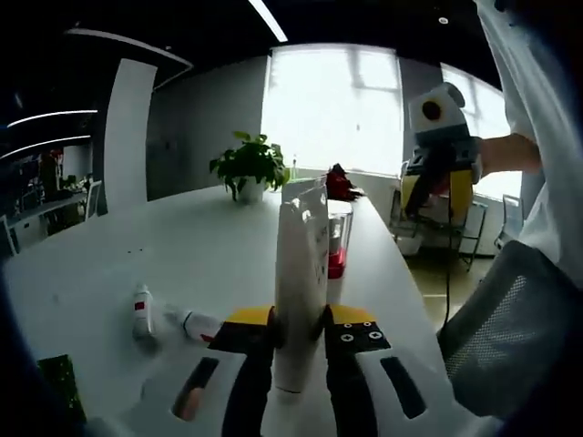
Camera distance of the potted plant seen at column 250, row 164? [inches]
Approx. 32.5 in

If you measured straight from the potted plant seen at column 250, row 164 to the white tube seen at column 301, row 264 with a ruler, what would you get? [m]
Approx. 0.812 m

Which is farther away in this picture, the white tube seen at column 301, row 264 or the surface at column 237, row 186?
The surface at column 237, row 186

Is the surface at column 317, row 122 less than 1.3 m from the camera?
No

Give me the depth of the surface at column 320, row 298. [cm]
Approx. 9.5 cm

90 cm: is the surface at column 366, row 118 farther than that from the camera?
Yes

